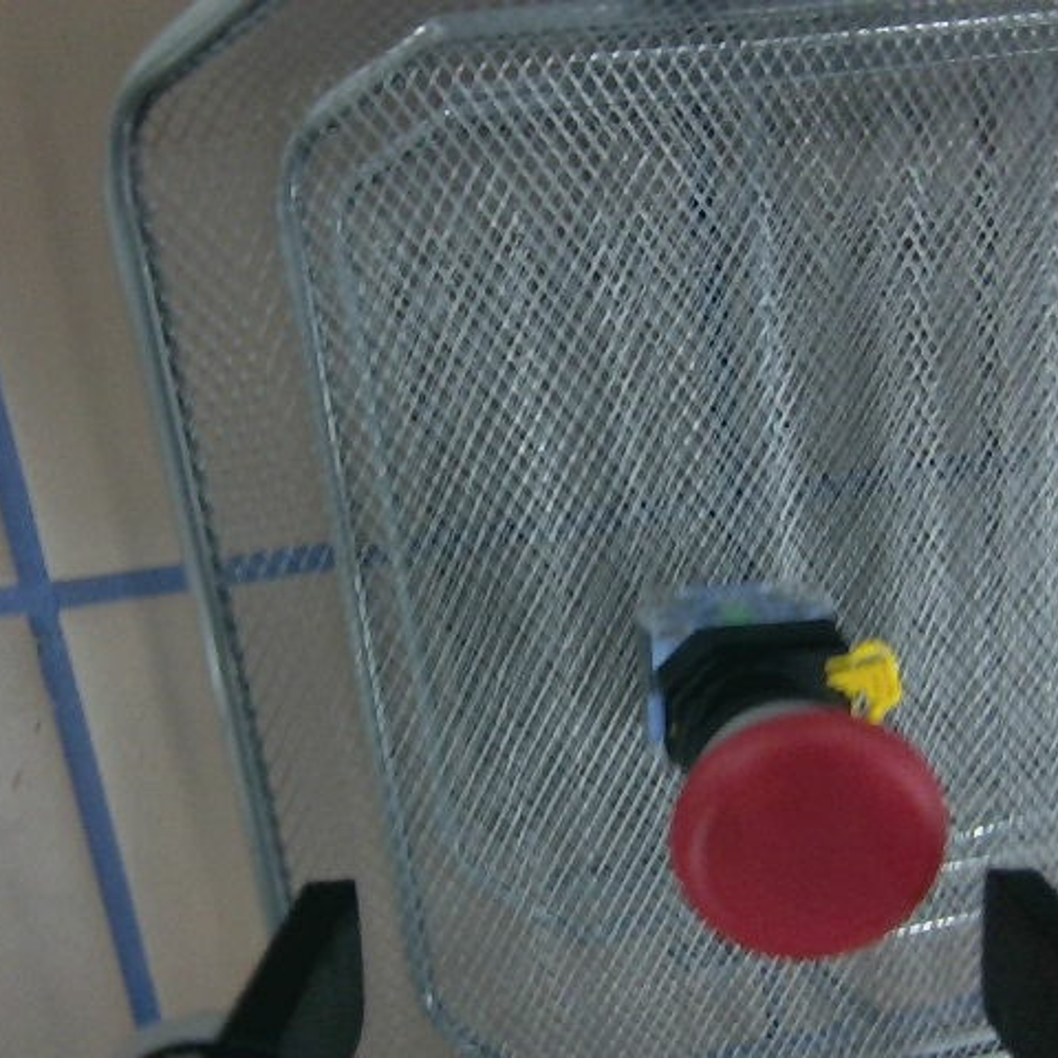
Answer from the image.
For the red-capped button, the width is 4 cm.
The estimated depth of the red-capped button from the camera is 14 cm.
